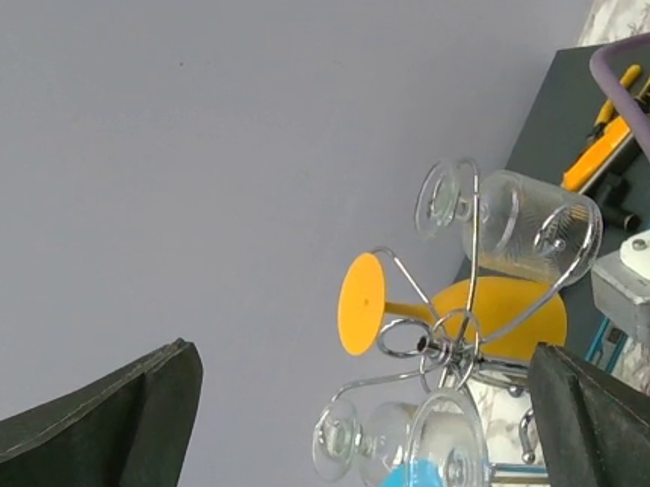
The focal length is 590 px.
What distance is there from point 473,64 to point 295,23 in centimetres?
25.9

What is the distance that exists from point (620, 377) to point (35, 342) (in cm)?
64.7

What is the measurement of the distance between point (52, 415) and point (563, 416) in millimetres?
99

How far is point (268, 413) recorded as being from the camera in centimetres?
79.7

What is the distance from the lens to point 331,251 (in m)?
0.80

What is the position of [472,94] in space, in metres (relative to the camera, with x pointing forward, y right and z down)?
(0.837, 0.210, -0.211)

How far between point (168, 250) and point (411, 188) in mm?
332

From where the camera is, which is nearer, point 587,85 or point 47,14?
point 47,14

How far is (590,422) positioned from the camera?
4.17 inches

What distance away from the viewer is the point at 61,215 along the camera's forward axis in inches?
27.10

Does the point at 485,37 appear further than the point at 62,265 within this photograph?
Yes

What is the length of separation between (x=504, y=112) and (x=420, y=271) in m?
0.26

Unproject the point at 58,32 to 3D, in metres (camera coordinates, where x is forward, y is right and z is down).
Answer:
(0.667, -0.277, -0.220)

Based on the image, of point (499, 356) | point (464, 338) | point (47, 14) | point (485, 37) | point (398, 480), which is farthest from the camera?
point (485, 37)

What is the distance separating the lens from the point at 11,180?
0.67 meters

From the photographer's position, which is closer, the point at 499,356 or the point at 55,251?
the point at 499,356

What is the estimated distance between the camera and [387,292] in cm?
42.1

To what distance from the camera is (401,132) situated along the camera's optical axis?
0.81m

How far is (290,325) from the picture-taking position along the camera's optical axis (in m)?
0.79

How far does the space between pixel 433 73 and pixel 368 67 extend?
0.10m

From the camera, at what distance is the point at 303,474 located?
0.82m

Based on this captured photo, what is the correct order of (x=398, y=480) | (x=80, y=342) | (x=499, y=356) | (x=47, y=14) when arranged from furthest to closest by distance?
(x=80, y=342) > (x=47, y=14) > (x=499, y=356) > (x=398, y=480)

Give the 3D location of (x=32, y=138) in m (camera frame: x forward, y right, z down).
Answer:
(0.672, -0.308, -0.110)
